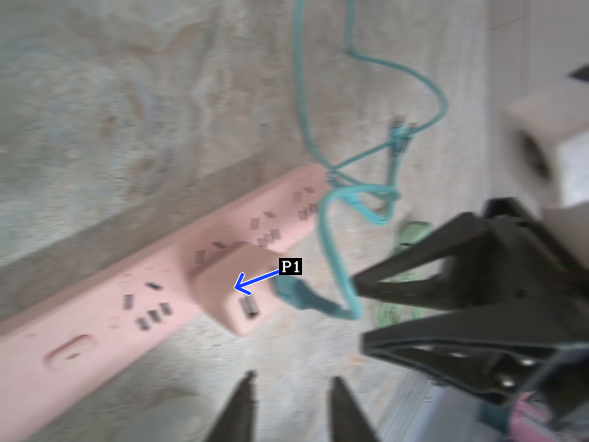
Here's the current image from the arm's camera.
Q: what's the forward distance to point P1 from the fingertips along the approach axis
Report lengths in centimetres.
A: 4.2 centimetres.
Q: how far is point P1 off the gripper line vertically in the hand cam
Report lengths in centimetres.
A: Up: 0.8 centimetres.
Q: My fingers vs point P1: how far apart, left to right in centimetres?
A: Left: 2.7 centimetres.
